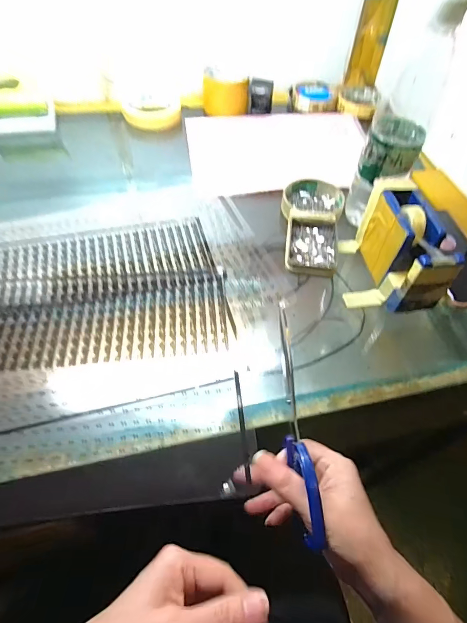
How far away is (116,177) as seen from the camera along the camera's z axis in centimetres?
73.2

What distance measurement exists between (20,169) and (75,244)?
14.04 inches

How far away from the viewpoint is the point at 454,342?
1.794 ft

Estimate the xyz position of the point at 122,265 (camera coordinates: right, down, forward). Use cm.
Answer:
(-12.3, -4.8, 40.8)

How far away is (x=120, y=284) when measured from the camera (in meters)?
0.39

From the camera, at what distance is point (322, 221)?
0.45 meters

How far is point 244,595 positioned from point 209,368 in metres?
0.18

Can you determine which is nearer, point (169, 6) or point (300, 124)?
point (300, 124)

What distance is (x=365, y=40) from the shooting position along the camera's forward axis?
0.68 metres

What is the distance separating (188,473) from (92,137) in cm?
62.1

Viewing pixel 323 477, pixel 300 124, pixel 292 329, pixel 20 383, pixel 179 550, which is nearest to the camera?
pixel 179 550

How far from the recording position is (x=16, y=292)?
1.240 ft

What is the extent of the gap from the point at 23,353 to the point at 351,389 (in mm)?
310

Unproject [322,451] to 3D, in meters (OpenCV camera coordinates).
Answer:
(0.075, 0.117, 0.278)

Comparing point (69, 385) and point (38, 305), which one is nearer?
point (69, 385)

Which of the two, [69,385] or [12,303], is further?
[12,303]

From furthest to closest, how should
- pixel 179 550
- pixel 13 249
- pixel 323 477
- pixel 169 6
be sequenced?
1. pixel 169 6
2. pixel 13 249
3. pixel 323 477
4. pixel 179 550

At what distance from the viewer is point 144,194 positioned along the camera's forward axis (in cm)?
77.3

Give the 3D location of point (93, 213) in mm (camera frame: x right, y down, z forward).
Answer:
(-285, -196, 763)

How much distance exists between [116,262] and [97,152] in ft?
1.25

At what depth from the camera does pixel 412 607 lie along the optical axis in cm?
21.0

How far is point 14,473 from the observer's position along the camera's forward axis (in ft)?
0.88

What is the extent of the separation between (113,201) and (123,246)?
38.7cm
